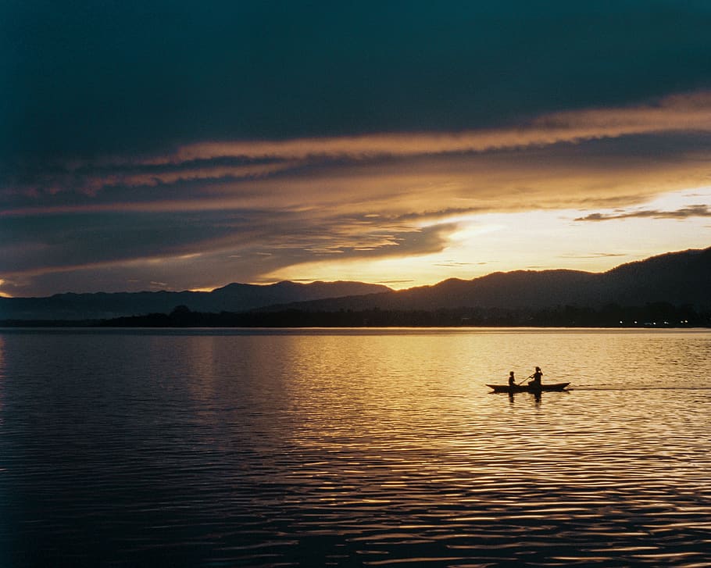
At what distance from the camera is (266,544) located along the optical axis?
24438mm

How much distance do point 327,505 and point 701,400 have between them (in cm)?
4780

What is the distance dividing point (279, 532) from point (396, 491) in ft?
23.3

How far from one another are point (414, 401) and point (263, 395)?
15069mm

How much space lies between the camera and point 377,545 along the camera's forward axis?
24.0 metres

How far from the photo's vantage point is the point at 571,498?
3022 centimetres

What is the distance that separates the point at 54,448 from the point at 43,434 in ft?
17.9

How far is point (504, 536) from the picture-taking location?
25.0m

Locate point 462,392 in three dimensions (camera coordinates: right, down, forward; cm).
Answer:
(989, 1000, 7656)

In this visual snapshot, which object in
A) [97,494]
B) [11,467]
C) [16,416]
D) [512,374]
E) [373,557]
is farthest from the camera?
[512,374]

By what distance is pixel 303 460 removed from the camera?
39000 millimetres

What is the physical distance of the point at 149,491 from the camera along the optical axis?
105 feet

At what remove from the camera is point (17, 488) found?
32719mm

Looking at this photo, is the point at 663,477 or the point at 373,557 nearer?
the point at 373,557

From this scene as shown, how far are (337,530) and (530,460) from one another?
14840 millimetres

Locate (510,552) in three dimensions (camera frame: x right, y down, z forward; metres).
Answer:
(4.35, 7.53, 23.31)

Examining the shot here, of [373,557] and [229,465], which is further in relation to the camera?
[229,465]

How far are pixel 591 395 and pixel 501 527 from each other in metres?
49.3

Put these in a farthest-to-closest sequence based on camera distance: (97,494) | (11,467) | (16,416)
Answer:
(16,416) → (11,467) → (97,494)

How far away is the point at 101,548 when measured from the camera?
79.8 ft

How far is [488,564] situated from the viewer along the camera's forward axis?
22219 millimetres

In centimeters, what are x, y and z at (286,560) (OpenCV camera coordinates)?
(-190, 761, 2288)

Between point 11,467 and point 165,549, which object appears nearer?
point 165,549
